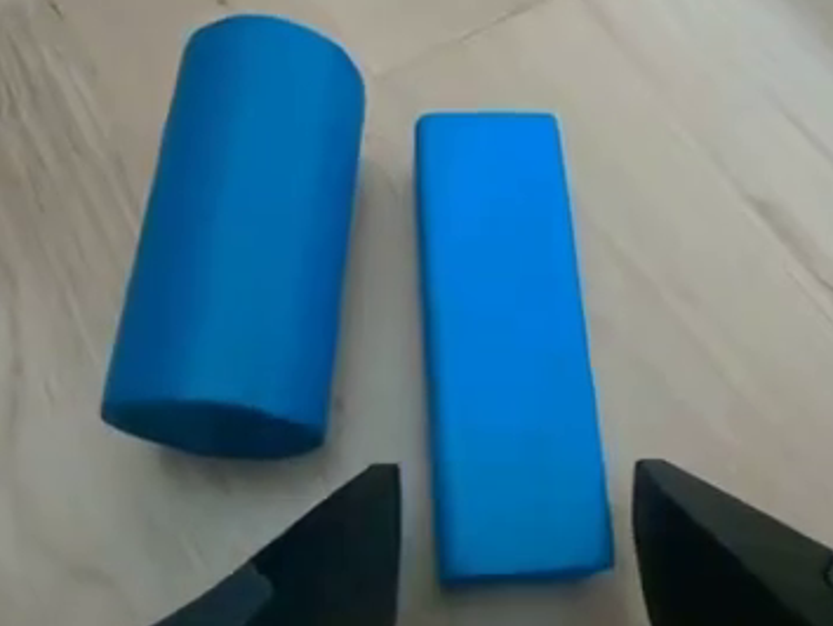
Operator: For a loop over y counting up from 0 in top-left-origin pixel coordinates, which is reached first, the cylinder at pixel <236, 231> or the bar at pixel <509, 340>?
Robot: the cylinder
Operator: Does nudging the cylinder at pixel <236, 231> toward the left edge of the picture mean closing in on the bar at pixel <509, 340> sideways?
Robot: no
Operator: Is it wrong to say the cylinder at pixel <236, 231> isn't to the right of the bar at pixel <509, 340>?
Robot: no
